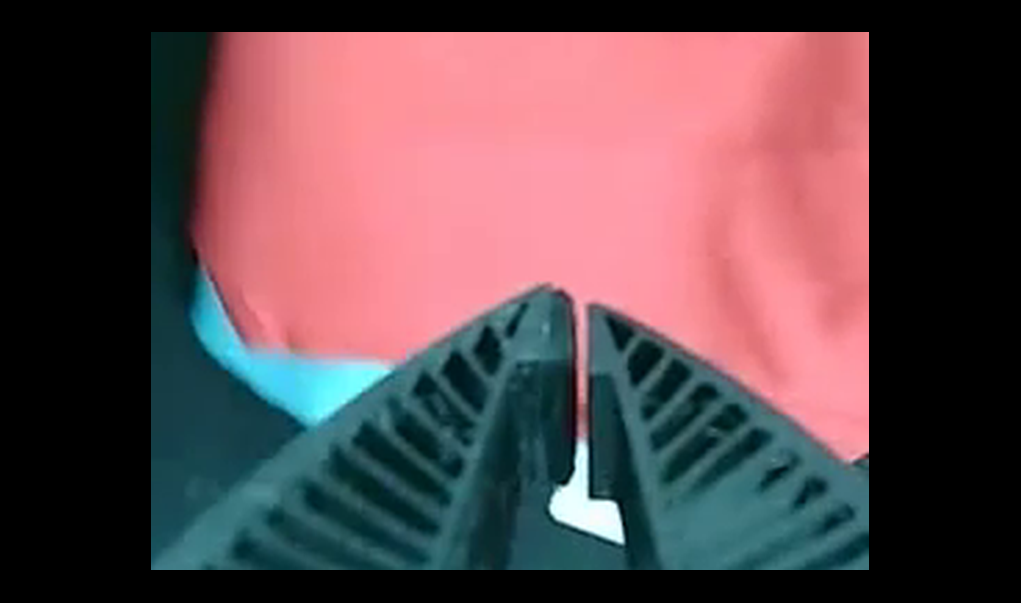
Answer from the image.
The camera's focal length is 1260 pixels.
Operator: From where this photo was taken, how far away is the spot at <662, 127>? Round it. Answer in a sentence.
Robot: As far as I can tell, the spot at <662, 127> is 10 inches from the camera.
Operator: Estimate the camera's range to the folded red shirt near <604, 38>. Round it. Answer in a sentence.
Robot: From the viewpoint of this photo, the folded red shirt near <604, 38> is 10 inches away.
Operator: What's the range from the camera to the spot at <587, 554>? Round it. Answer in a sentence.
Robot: The distance from the camera to the spot at <587, 554> is 11 inches.
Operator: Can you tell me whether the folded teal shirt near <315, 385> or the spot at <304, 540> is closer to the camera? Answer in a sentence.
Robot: Looking at the folded teal shirt near <315, 385> and the spot at <304, 540>, what sits nearer the lens is the spot at <304, 540>.
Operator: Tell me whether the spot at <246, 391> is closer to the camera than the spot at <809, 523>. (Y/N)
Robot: N.
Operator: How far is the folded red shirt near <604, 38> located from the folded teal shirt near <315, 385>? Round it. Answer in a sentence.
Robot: The distance from the folded red shirt near <604, 38> to the folded teal shirt near <315, 385> is 3 inches.
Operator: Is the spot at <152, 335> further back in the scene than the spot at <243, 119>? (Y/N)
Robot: Y.
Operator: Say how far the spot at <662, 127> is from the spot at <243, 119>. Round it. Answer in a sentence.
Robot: The real-world distance between the spot at <662, 127> and the spot at <243, 119> is approximately 3 inches.
